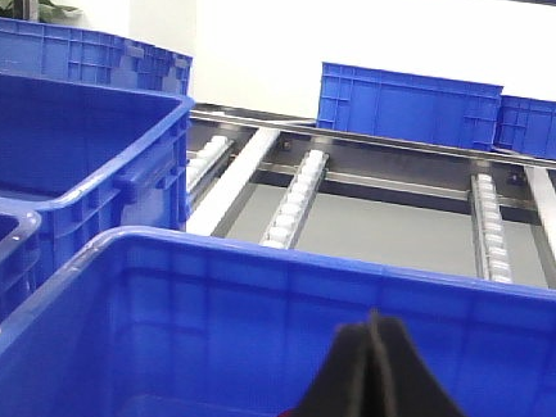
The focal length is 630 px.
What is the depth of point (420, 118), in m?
1.392
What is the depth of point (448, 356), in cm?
48.0
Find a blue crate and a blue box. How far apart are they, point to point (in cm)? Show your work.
Blue crate: at (405, 107), depth ≈ 138.5 cm
Blue box: at (131, 389), depth ≈ 51.9 cm
Difference in the image plane ≈ 45.3 cm
Depth difference = 138.5 − 51.9 = 86.6 cm
Distance = √(difference in the image plane² + depth difference²) = √(45.3² + 86.6²) = 97.7 cm
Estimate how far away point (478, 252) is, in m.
0.897
